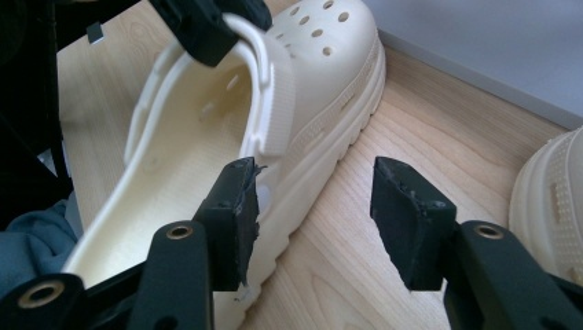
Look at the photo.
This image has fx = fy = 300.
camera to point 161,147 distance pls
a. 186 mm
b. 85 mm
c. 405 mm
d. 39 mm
a.
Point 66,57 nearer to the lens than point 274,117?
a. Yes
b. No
b.
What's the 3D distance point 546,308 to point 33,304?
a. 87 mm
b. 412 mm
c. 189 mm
a.
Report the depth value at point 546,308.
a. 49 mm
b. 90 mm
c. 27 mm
a.
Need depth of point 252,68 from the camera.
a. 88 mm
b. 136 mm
b.
